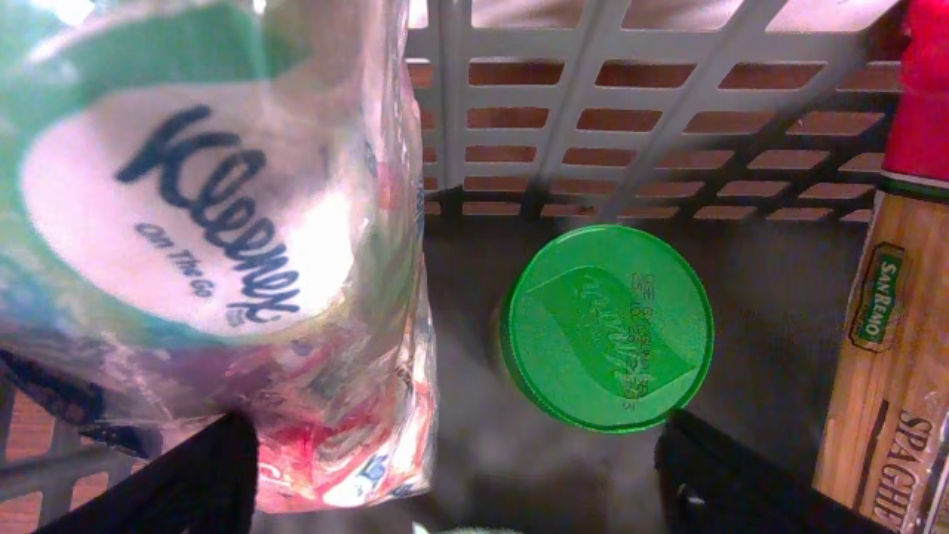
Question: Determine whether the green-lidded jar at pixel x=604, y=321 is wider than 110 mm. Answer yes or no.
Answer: no

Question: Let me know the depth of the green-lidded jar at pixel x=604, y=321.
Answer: roughly 14.7 cm

